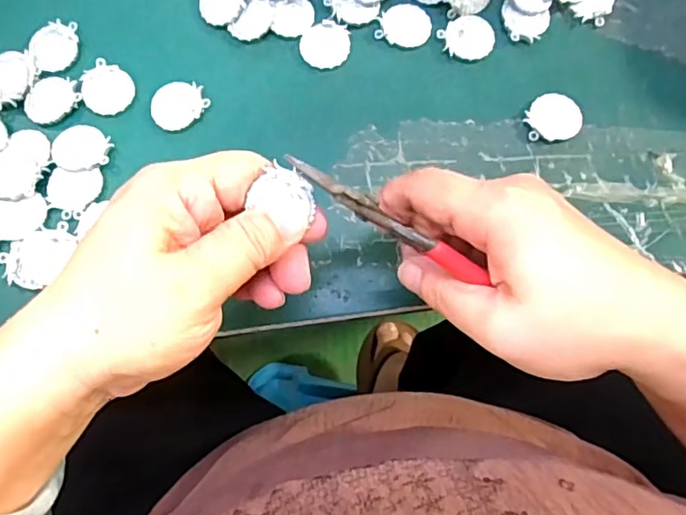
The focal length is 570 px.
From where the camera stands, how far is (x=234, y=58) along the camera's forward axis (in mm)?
316

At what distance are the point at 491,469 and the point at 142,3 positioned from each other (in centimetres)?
30.8

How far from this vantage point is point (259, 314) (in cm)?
28.6

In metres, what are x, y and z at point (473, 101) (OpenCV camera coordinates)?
(0.073, -0.088, 0.317)

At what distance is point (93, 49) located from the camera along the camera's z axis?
310 mm

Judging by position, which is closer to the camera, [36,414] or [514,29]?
[36,414]

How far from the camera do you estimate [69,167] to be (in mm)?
294

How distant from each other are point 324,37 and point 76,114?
14.5 centimetres

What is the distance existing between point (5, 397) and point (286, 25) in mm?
237

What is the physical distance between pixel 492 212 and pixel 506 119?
124 millimetres

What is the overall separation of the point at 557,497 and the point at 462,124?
0.188 meters

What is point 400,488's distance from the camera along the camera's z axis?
0.232 metres

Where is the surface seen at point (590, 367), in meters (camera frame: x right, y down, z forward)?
(0.091, 0.041, 0.217)

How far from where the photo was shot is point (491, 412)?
37.6cm

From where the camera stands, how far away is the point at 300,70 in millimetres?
315

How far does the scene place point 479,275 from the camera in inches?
8.87

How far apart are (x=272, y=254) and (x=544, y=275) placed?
0.097m

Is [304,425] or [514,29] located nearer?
[514,29]

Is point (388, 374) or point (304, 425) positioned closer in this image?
point (304, 425)

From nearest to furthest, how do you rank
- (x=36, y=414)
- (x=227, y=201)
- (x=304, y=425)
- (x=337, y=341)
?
(x=36, y=414) → (x=227, y=201) → (x=304, y=425) → (x=337, y=341)

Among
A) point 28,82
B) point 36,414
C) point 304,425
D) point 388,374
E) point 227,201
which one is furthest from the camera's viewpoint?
point 388,374

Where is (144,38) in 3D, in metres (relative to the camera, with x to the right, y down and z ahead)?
(-0.114, -0.126, 0.315)

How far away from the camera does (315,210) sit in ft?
0.739
